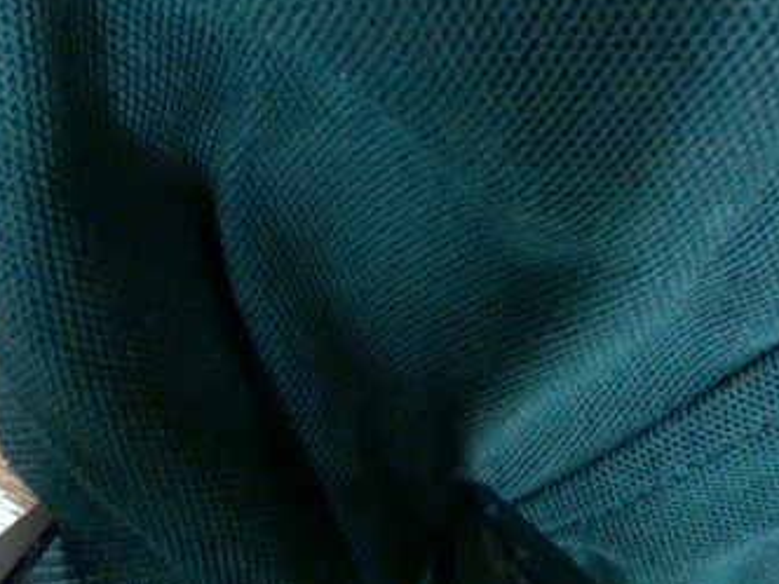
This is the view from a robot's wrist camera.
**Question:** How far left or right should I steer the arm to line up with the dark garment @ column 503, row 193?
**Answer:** right 0.9 in

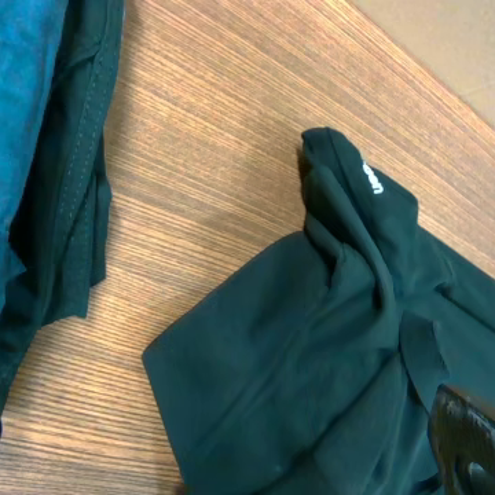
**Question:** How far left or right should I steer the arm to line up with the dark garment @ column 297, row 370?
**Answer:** right 1.9 in

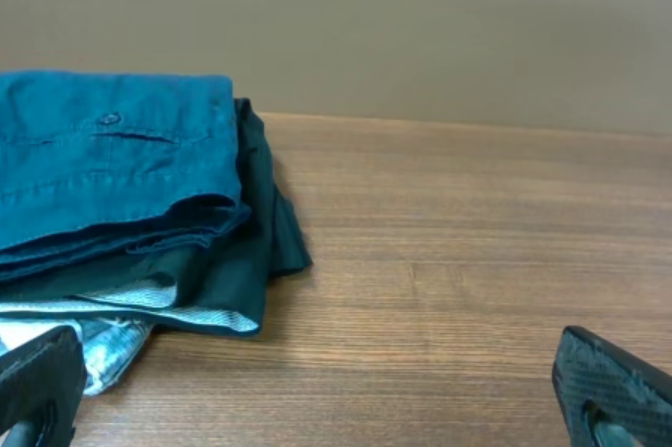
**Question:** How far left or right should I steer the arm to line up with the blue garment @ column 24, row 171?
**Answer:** left 7.2 in

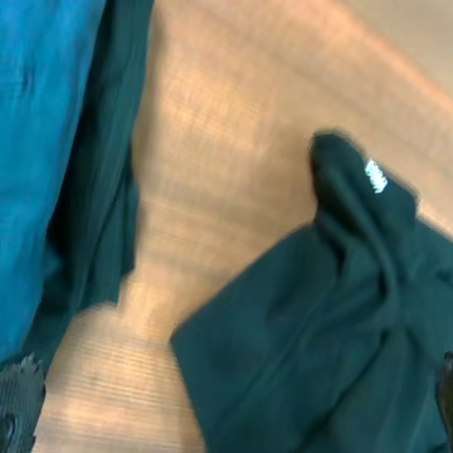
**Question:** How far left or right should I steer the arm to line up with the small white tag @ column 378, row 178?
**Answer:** right 3.7 in

